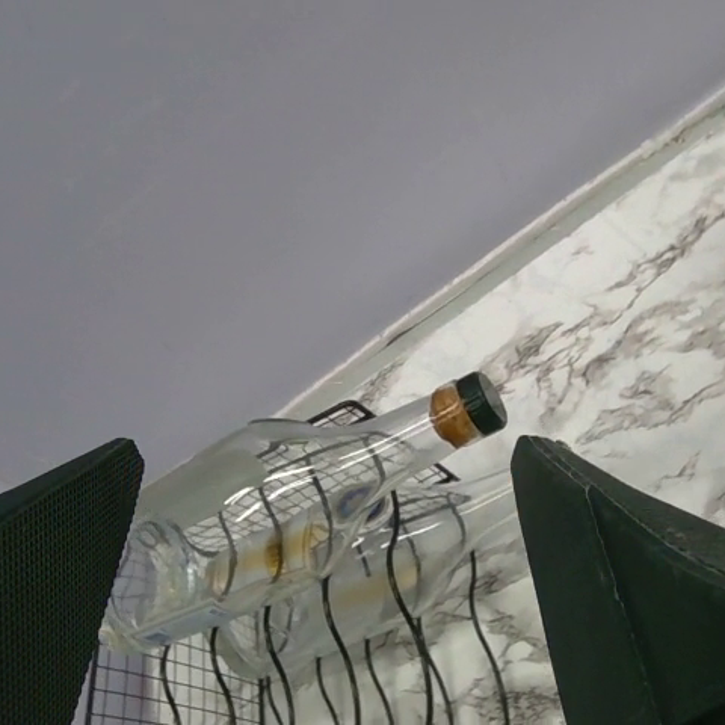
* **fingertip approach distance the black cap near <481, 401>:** 0.089 m
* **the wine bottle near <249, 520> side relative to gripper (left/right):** left
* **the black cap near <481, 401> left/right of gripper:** right
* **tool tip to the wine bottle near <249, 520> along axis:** 0.092 m
